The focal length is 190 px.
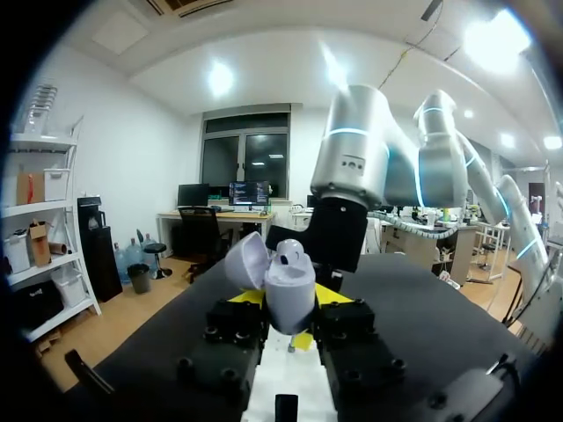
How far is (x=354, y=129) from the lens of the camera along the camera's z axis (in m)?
0.20

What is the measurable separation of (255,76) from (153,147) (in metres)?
1.69

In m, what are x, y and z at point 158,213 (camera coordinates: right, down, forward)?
(-1.905, -0.026, 2.206)

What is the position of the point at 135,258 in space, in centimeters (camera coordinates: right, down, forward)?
(-177.3, 49.4, 152.6)

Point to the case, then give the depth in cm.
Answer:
[289, 288], 8.1 cm

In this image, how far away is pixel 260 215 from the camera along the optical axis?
220.1 centimetres

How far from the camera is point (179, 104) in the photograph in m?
2.18

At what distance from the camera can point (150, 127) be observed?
182.4 cm

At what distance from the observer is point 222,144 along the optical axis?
2961mm

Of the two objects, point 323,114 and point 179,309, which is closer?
point 179,309

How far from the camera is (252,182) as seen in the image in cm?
249.9

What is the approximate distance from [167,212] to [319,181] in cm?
288.4

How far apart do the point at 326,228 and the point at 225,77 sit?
2501 mm

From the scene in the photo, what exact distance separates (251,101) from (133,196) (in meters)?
2.23

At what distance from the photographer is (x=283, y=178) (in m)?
2.91

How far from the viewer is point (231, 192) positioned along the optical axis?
252.8 cm

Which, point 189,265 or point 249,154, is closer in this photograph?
point 189,265

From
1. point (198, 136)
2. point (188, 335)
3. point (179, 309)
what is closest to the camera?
point (188, 335)
